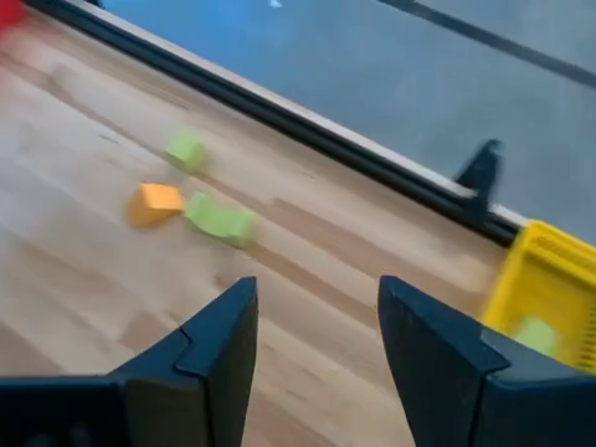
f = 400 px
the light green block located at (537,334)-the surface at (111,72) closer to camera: The light green block located at (537,334)
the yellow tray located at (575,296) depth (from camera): 15.5 inches
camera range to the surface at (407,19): 68.9 inches
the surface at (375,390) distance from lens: 14.3 inches
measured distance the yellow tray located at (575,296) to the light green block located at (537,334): 3.0 inches
